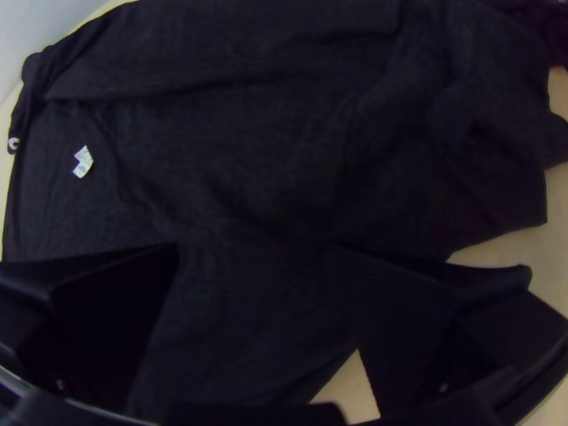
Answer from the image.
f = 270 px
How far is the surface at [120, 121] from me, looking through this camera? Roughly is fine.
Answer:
about 17cm
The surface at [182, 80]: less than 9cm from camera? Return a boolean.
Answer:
false
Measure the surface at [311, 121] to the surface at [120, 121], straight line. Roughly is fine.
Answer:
about 15cm
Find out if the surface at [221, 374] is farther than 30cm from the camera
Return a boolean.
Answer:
false
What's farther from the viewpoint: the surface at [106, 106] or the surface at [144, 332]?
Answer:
the surface at [106, 106]
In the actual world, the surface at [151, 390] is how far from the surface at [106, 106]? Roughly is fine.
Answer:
about 24cm
